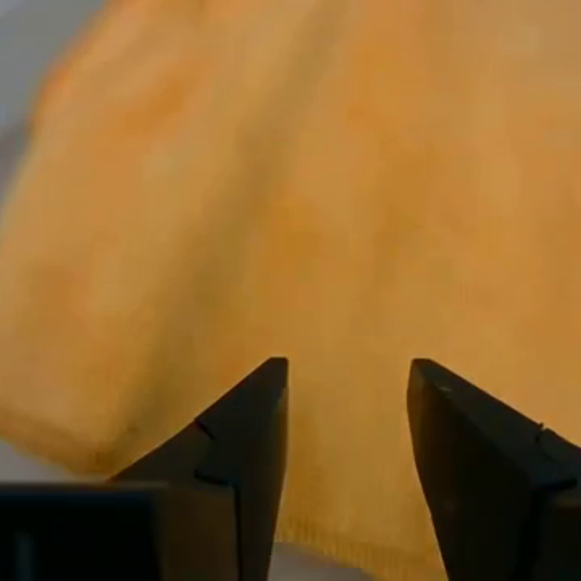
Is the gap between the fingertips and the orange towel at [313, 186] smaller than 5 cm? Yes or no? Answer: No.
